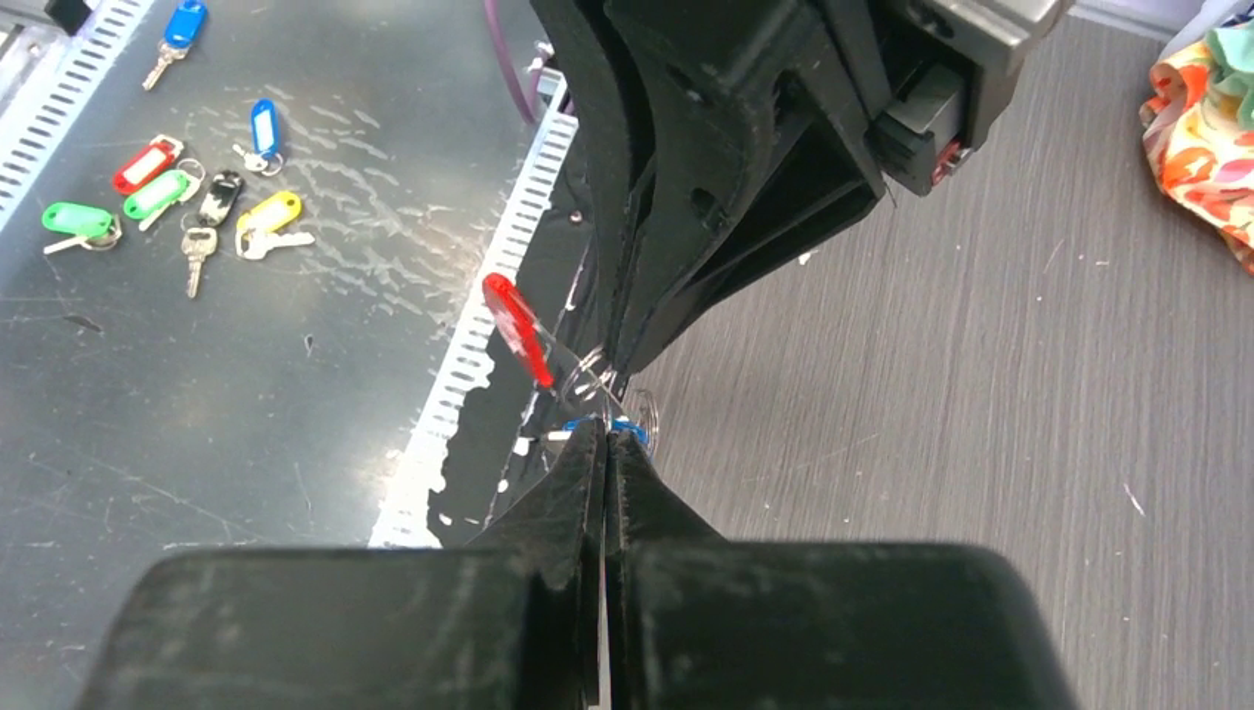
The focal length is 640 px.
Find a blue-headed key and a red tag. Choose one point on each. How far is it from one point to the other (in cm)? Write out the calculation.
Blue-headed key: at (167, 55), depth ≈ 50.1 cm
Red tag: at (158, 154), depth ≈ 47.2 cm
Difference in the image plane ≈ 8.9 cm
Depth difference = 50.1 − 47.2 = 2.9 cm
Total distance = √(difference in the image plane² + depth difference²) = √(8.9² + 2.9²) = 9.4 cm
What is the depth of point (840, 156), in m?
0.127
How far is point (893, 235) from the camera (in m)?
0.501
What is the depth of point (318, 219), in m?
0.473
